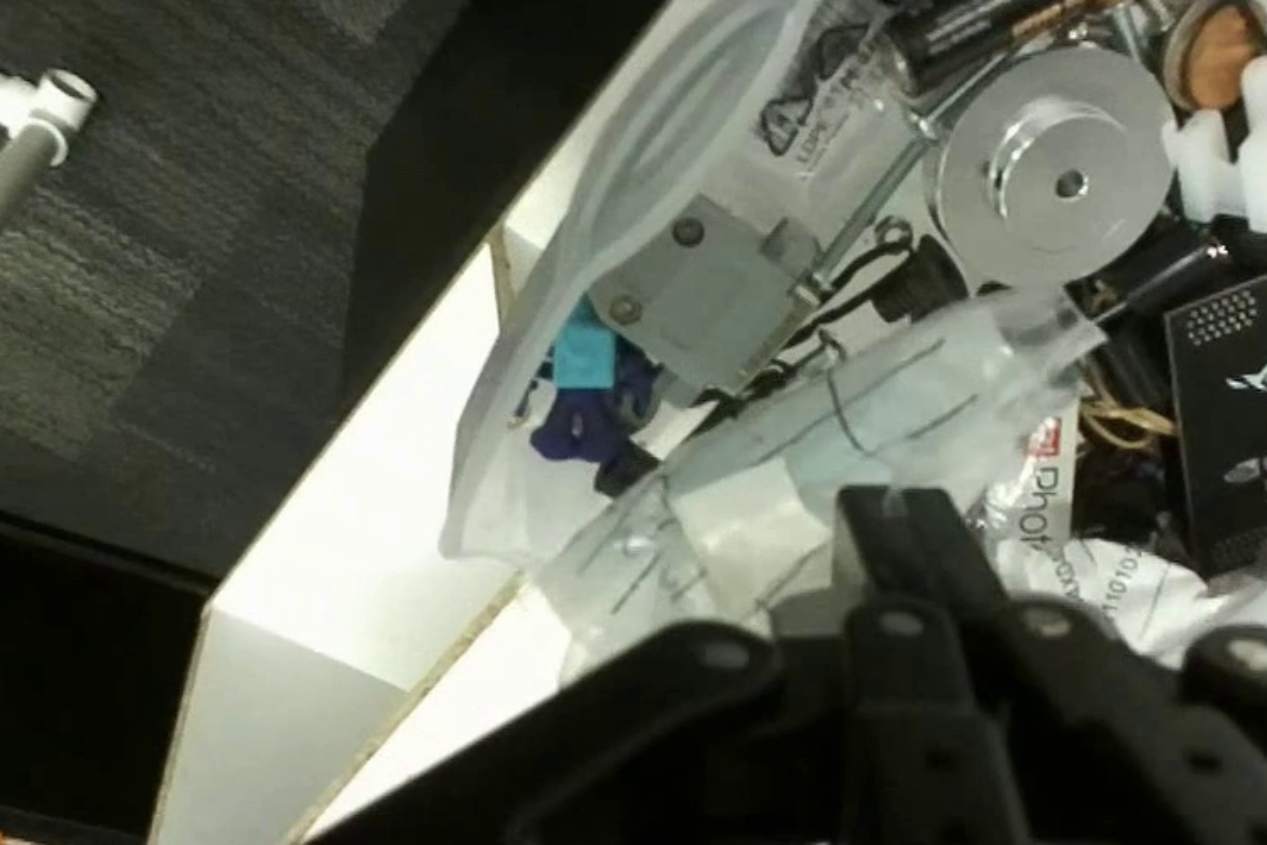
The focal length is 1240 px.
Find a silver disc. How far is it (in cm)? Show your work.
Location: (1047, 168)
Opposite edges: (942, 229), (1169, 105)
Apparent size = sqrt((1169 - 942)**2 + (229 - 105)**2) = 259 px
True size ~ 4.5 cm
Distance = focal length * true size / apparent size = 1240 * 4.5 / 259 = 21.5 cm
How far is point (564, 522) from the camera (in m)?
0.24
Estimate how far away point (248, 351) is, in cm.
120.6
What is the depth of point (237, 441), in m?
1.26
